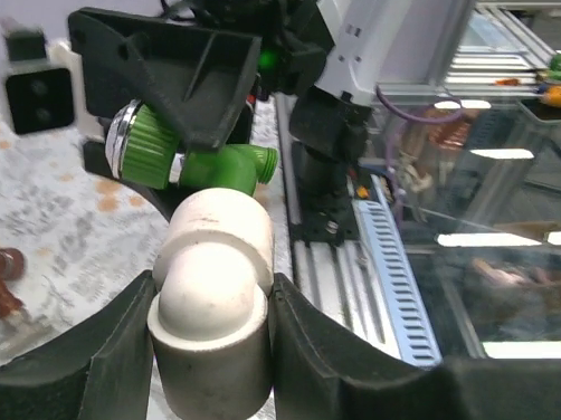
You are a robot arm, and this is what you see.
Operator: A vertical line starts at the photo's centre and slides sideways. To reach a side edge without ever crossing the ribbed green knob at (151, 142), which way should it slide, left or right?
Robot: Right
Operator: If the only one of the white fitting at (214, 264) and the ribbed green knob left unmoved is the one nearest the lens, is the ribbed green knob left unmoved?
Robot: No
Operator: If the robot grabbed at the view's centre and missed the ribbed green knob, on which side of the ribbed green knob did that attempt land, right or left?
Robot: Right
